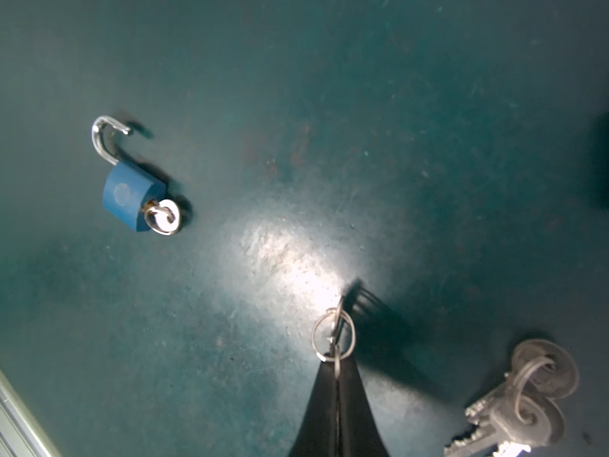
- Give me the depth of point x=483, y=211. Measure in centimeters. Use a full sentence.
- In camera coordinates, point x=483, y=211 has a depth of 7.8 centimeters.
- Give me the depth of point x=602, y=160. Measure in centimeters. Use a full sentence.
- In camera coordinates, point x=602, y=160 has a depth of 6.3 centimeters.
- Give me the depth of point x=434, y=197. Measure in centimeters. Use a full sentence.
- In camera coordinates, point x=434, y=197 has a depth of 8.4 centimeters.
